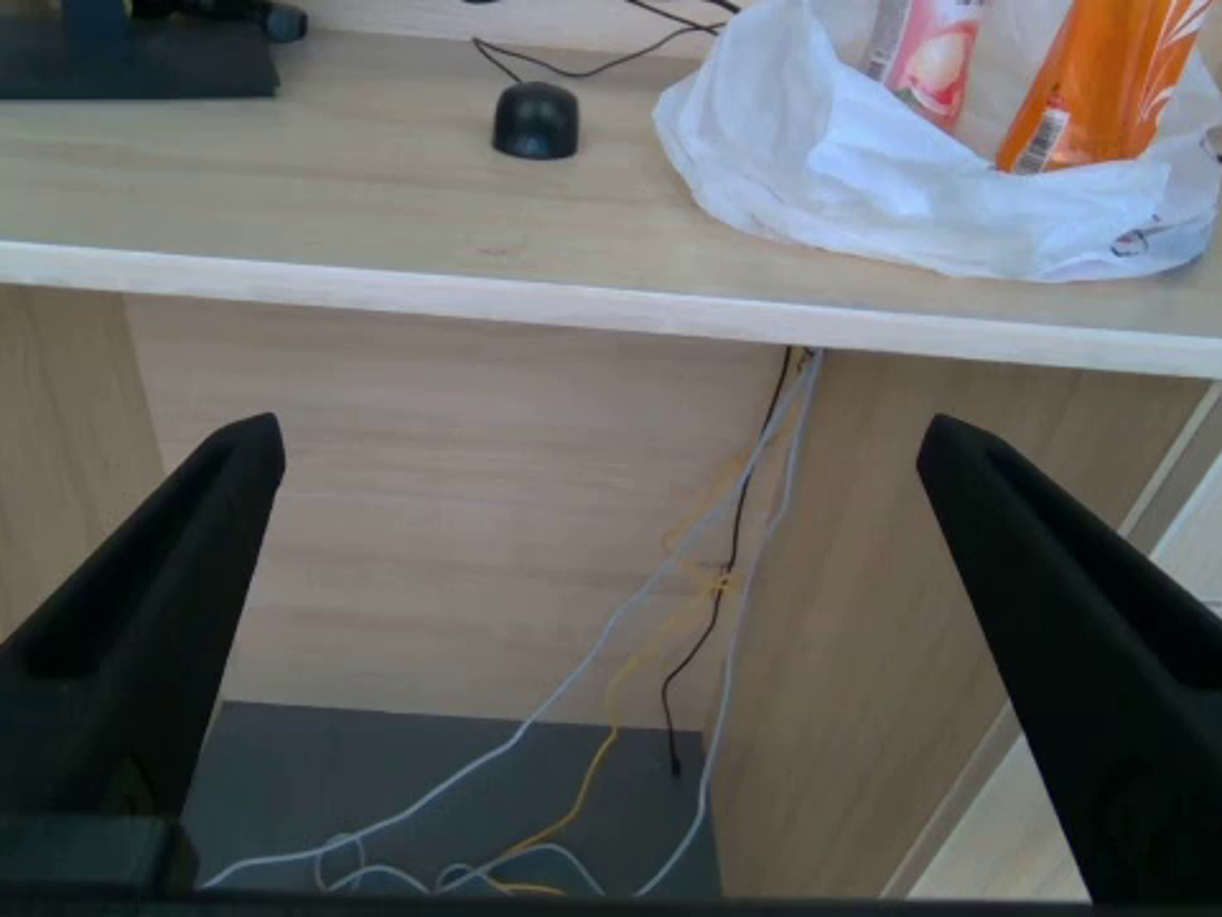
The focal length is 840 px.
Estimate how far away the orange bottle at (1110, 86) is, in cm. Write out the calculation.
Real size ~ 6.3 cm
Endpoints: (1049, 56), (1163, 113)
Size in pixels = sqrt((1163 - 1049)**2 + (113 - 56)**2) = 127 px
Distance from the camera = focal length * real size / size in pixels = 840 * 6.3 / 127 = 41.7 cm
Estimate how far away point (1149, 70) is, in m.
0.416
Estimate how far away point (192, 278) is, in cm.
34.7
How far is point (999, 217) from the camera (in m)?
0.328
